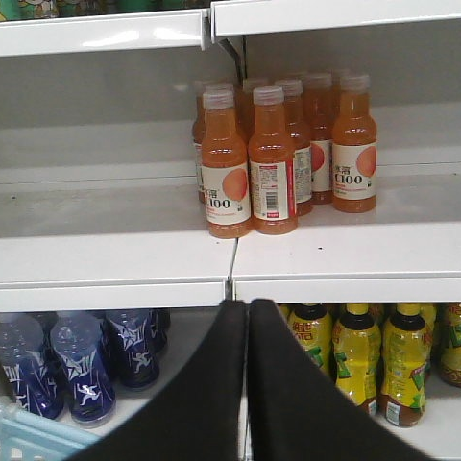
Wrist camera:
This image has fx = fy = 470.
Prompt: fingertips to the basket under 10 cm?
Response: Nope.

